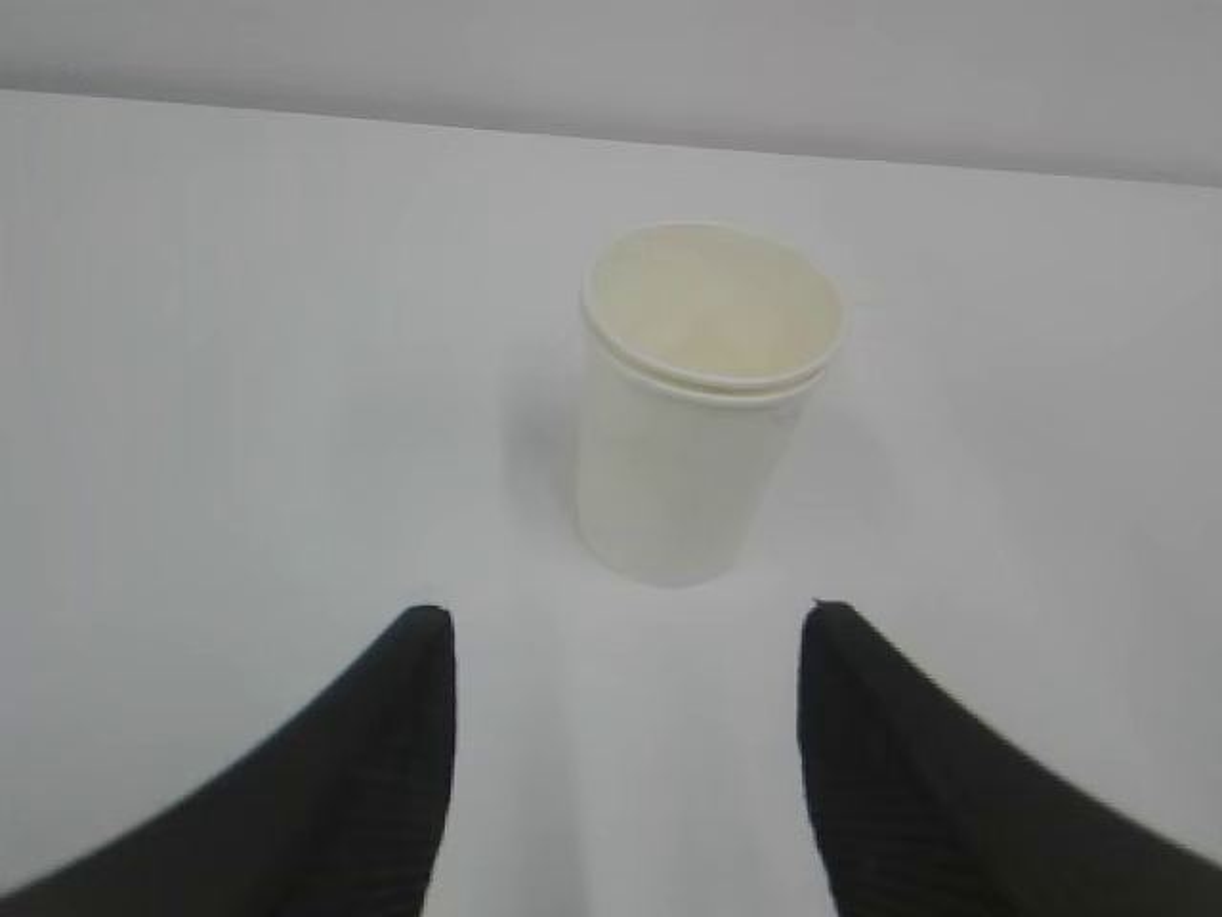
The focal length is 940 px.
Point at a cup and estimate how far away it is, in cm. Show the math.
Position in the image: (715, 325)
Endpoints: (594, 553), (750, 234)
Size in pixels = √((750 − 594)² + (553 − 234)²) = 355 px
True size ≈ 10.2 cm
Distance from the camera = focal length × true size / size in pixels = 940 × 10.2 / 355 = 27.0 cm
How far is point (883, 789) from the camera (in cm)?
8.8
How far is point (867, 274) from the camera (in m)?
0.42
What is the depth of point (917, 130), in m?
0.53
